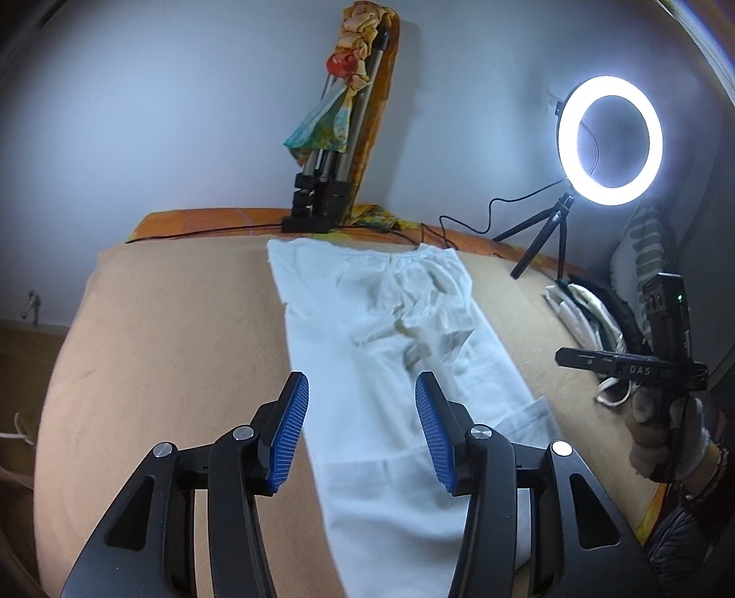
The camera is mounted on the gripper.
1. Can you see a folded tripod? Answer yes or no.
yes
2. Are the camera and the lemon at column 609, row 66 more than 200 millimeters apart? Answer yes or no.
not visible
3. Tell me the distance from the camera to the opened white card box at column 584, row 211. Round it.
no opened white card box visible
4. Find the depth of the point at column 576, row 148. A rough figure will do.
293 millimeters
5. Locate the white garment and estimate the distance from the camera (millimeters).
column 391, row 350, 239 millimeters
